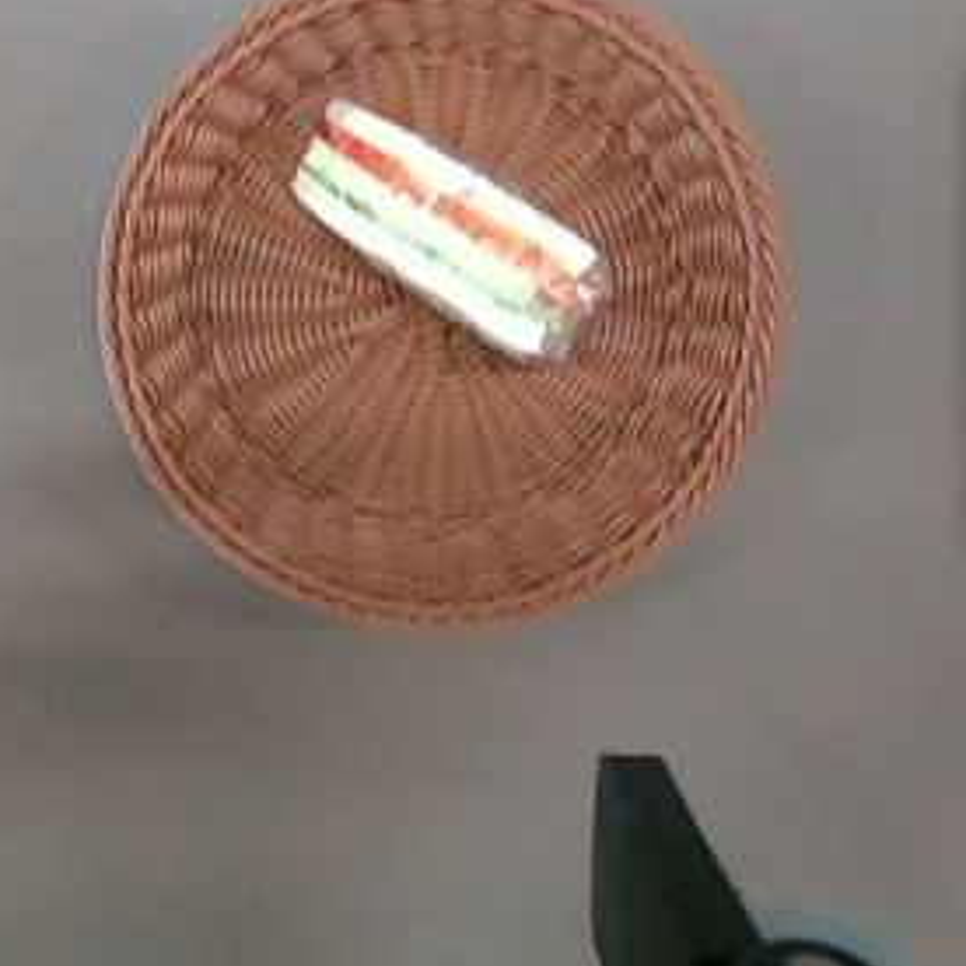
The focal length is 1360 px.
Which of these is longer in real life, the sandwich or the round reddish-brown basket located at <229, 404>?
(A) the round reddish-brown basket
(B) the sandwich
A
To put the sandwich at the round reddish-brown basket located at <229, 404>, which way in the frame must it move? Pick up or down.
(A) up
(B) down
B
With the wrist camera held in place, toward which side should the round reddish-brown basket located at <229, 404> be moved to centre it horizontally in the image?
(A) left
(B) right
B
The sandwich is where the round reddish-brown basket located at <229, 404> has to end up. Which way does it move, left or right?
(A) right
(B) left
A
